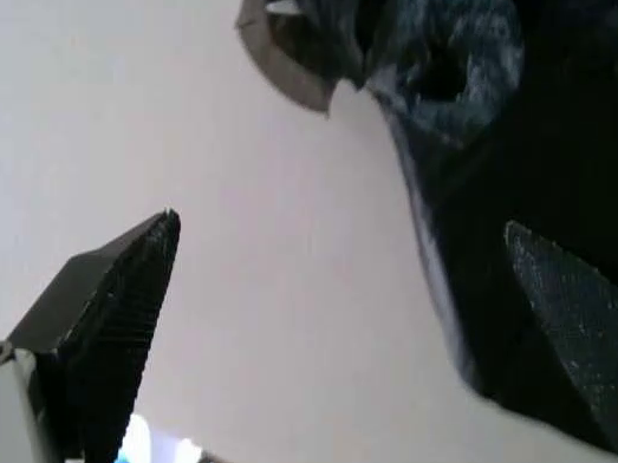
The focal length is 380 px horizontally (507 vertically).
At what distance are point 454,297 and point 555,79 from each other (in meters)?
0.101

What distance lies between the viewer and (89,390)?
74 mm

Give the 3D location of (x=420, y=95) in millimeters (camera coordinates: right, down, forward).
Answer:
(48, -45, 168)

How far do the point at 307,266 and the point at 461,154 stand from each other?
0.539 ft

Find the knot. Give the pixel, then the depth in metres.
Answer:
(443, 44), 0.158 metres

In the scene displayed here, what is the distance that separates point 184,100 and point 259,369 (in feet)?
0.794

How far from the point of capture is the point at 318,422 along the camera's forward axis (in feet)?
1.476

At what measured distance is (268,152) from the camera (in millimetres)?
270

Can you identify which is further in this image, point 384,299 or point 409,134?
point 384,299

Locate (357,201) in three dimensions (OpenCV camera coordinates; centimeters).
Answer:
(3.4, -1.6, 27.3)

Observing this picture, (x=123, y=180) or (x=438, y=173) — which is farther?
(x=123, y=180)

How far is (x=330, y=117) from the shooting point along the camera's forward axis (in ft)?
0.802

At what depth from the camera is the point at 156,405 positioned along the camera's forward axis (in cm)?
55.2

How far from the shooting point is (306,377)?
1.339 ft

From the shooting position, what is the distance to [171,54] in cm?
25.4

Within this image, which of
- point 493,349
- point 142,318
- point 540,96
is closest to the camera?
point 142,318

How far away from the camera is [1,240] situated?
1.504 ft

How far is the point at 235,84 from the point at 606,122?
196 millimetres
